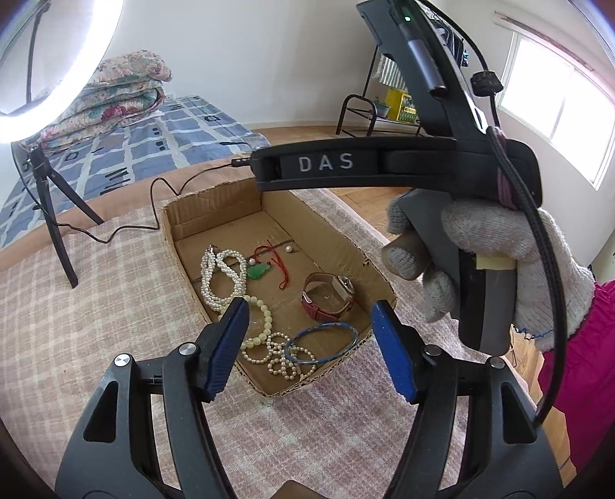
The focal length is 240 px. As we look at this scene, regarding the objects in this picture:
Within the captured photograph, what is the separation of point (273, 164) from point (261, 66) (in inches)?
66.23

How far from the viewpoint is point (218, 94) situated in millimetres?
1248

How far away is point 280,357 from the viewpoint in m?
0.212

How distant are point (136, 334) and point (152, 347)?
26 millimetres

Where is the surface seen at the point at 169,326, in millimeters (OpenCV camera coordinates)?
(-151, 92, 214)

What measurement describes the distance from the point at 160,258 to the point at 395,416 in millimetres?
344

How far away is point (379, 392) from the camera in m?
0.206

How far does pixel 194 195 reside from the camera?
0.284 m

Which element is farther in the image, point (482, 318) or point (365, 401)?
point (365, 401)

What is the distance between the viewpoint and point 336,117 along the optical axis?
6.439 feet

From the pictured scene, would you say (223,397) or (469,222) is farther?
(223,397)

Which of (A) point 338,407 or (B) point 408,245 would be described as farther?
(A) point 338,407

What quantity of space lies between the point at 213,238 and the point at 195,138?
0.480 meters

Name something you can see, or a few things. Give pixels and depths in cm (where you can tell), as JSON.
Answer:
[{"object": "black tripod", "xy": [50, 215]}, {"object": "loose pearl earring", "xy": [289, 250], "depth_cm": 32.0}, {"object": "shallow cardboard box", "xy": [372, 271], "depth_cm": 25.2}, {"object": "red-strap watch", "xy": [331, 296], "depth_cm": 27.7}, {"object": "pearl necklace", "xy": [215, 276]}, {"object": "blue bangle", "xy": [327, 338]}]

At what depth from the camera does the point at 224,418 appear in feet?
0.531

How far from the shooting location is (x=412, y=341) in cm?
8.0

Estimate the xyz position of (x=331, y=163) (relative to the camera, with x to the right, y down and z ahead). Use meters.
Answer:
(0.008, -0.028, 0.082)

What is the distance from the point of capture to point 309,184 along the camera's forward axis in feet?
0.290
